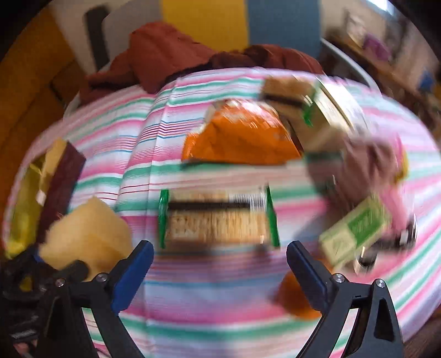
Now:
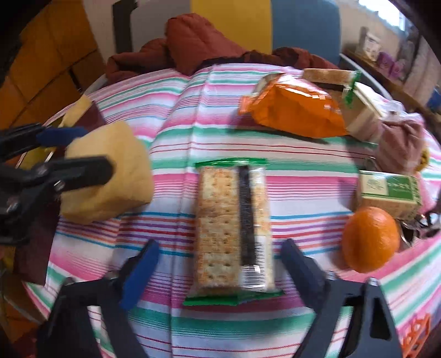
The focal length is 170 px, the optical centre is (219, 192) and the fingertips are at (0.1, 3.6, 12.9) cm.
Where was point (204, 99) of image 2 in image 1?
[163, 129]
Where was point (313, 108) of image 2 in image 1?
[258, 140]
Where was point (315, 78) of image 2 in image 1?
[274, 90]
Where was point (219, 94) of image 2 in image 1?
[177, 120]
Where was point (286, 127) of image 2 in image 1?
[234, 158]
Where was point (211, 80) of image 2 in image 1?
[172, 101]
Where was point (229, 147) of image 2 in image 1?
[182, 185]
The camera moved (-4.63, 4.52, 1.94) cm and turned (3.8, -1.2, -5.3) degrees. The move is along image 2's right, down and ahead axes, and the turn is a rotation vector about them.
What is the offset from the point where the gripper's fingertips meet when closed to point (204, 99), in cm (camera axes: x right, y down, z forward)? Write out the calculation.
In image 1: (163, 129)
Lens distortion: too large to triangulate
Depth ~ 20.6 cm
Right of the camera ~ -2.0 cm
Down from the camera ~ -12.6 cm
Offset = (right, down, depth) - fingertips = (-2.0, -12.6, 20.6) - (0.1, 3.6, 12.9) = (-2.1, -16.2, 7.7) cm
If I closed now, would that point be between the fingertips? no
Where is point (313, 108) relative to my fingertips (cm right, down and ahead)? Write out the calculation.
In image 1: (258, 140)
Lens distortion: too large to triangulate
Depth ~ 12.9 cm
Right of the camera ~ 8.9 cm
Down from the camera ~ -8.0 cm
Offset = (right, down, depth) - fingertips = (8.9, -8.0, 12.9) - (0.1, 3.6, 12.9) = (8.8, -11.6, 0.0) cm
If I closed now, would that point be between the fingertips? no
